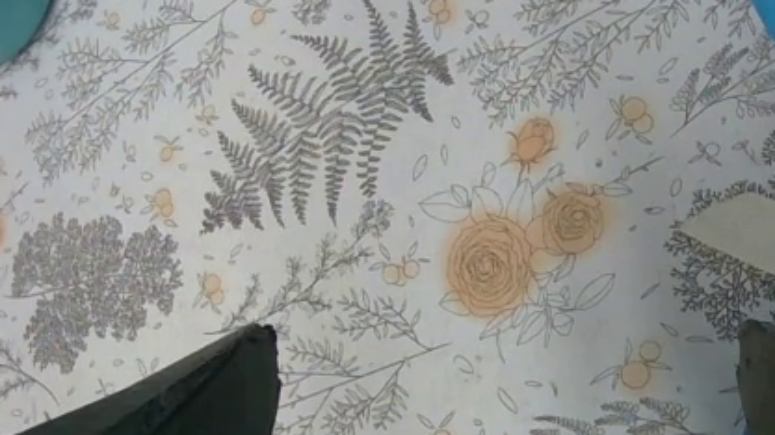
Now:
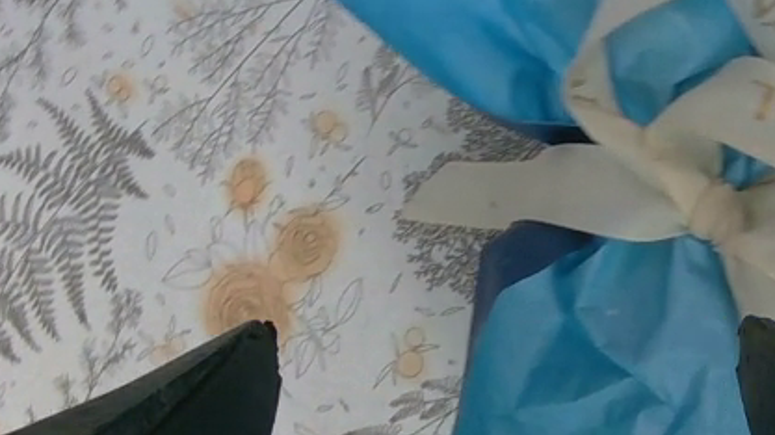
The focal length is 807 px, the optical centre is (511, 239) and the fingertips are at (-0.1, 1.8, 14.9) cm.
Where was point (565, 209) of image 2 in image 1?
out of view
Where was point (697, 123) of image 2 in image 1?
out of view
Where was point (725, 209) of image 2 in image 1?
out of view
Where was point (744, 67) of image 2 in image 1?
out of view
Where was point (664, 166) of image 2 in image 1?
out of view
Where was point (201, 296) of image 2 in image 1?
[451, 232]
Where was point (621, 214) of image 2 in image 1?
out of view
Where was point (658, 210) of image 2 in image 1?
out of view
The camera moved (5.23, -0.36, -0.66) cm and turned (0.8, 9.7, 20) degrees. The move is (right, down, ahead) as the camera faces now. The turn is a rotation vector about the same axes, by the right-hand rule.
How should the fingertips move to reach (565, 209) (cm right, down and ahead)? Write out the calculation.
Same point in image 1: out of view, so can't triangulate
Depth by eye ~ 23.3 cm
Right of the camera = (x - centre x) * depth / focal length = (565 - 511) * 23.3 / 807 = 1.6 cm
Down from the camera = (y - centre y) * depth / focal length = (209 - 239) * 23.3 / 807 = -0.9 cm
Offset = (right, down, depth) - fingertips = (1.6, -0.9, 23.3) - (-0.1, 1.8, 14.9) = (1.7, -2.7, 8.4) cm
Between the fingers? no
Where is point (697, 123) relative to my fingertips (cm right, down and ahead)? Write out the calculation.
Same point in image 1: out of view, so can't triangulate
Depth by eye ~ 20.1 cm
Right of the camera = (x - centre x) * depth / focal length = (697 - 511) * 20.1 / 807 = 4.6 cm
Down from the camera = (y - centre y) * depth / focal length = (123 - 239) * 20.1 / 807 = -2.9 cm
Offset = (right, down, depth) - fingertips = (4.6, -2.9, 20.1) - (-0.1, 1.8, 14.9) = (4.7, -4.7, 5.2) cm
Between the fingers? no
